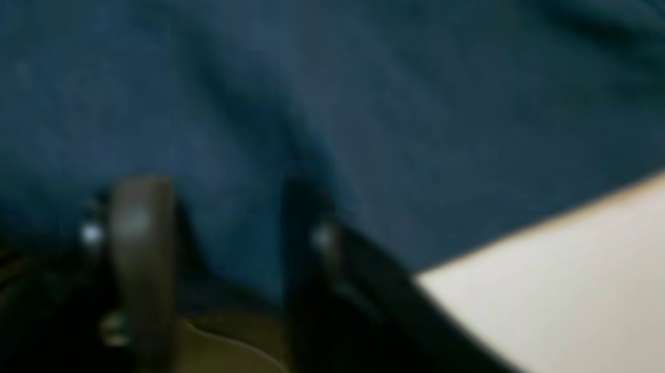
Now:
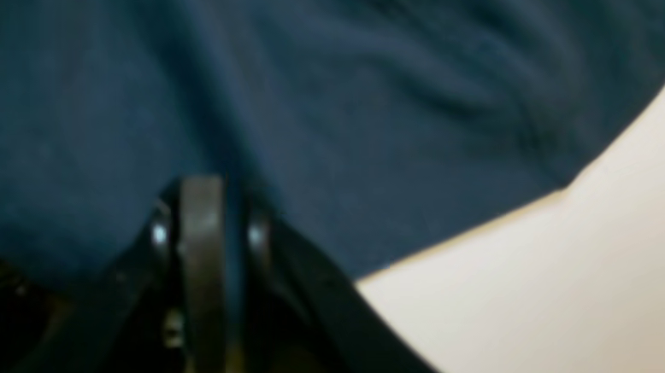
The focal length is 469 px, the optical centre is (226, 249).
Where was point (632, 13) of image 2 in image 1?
out of view
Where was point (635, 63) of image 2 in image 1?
out of view
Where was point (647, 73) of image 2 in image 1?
out of view
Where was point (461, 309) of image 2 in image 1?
[591, 298]
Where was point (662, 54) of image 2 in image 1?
out of view
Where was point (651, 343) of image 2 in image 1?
out of view
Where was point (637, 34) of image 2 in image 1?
out of view
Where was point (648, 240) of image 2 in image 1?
out of view
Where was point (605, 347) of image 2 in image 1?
out of view
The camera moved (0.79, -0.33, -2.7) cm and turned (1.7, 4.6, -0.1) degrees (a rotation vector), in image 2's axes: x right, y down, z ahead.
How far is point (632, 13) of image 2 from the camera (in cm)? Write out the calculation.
Match in image 1: out of view, so can't triangulate
Depth by eye: about 16.0 cm
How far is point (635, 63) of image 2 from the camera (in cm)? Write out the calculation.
Match in image 1: out of view, so can't triangulate
Depth by eye: about 16.2 cm
